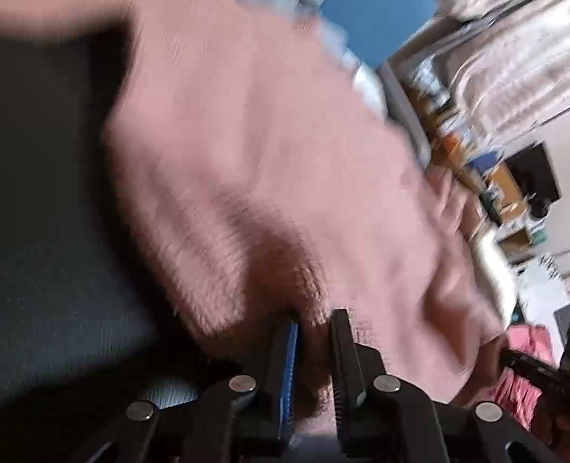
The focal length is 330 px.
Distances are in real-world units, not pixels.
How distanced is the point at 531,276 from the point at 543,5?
239.8 cm

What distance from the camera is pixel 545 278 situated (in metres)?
2.352

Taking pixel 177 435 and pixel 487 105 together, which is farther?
pixel 487 105

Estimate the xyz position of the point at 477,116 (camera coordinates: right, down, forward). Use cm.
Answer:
(106.0, -64.4, 154.8)

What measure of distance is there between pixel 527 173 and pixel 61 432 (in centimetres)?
304.7

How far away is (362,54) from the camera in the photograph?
1.045 metres

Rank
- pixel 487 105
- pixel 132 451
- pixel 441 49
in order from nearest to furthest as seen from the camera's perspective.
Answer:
pixel 132 451, pixel 441 49, pixel 487 105

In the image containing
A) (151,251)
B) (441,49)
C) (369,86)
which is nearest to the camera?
(151,251)

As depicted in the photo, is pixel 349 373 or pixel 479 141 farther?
pixel 479 141

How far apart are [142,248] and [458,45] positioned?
1.614 metres

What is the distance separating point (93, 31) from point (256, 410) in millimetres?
242

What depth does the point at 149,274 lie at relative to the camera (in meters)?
0.146

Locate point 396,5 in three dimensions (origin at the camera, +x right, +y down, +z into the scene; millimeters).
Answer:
(369, -787, 914)

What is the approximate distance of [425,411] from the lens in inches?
2.42

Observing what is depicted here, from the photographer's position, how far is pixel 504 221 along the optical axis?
2073 mm

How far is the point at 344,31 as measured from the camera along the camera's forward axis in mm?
959

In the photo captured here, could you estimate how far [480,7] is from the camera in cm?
98.3

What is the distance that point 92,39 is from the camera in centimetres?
17.1

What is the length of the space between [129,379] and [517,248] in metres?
3.379

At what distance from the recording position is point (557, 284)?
7.450ft

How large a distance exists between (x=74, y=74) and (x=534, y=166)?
2996mm

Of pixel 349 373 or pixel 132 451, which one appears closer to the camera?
pixel 132 451

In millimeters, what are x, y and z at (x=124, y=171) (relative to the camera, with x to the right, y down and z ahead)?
(-78, -29, 147)
